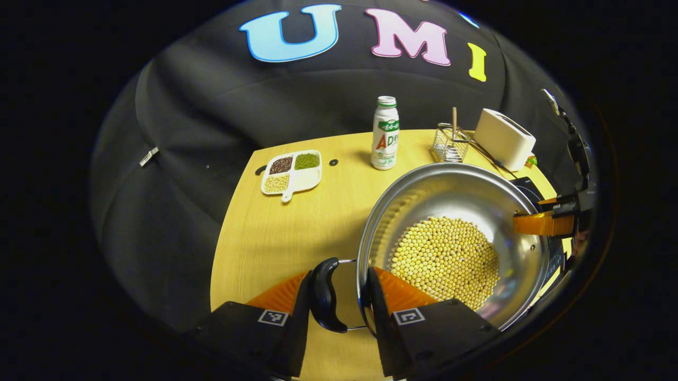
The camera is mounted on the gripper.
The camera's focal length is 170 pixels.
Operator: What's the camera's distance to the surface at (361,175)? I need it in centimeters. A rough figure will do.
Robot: 41
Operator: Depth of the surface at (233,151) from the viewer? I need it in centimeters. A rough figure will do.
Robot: 54
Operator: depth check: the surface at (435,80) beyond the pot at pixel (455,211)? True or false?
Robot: True
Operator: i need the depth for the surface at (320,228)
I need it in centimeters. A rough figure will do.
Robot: 32
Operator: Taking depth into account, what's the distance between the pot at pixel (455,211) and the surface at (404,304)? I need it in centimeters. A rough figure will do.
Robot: 21
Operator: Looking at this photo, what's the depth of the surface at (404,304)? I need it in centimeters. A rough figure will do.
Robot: 7
